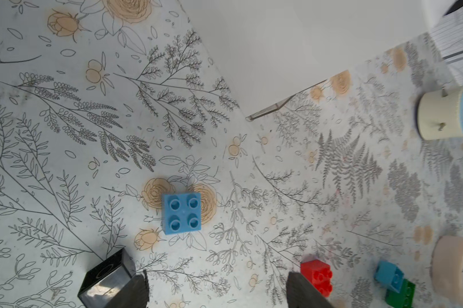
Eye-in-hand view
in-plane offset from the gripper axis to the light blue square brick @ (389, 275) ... Right: 27 centimeters; down: 18 centimeters
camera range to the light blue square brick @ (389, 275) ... 30 centimeters
